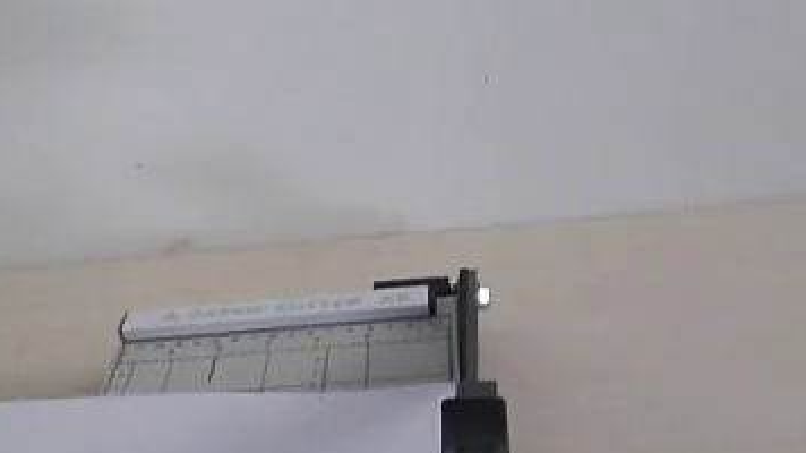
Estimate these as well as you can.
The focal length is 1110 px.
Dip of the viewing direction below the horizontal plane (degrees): 28
